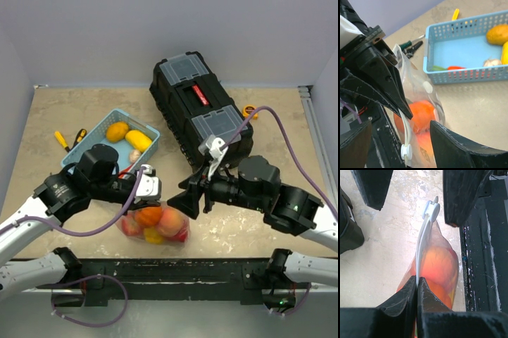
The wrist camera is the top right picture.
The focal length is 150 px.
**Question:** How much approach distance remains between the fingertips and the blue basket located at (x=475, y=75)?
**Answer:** Approximately 25.0 centimeters.

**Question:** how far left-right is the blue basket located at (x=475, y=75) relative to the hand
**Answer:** Something like 21.3 centimeters to the right.

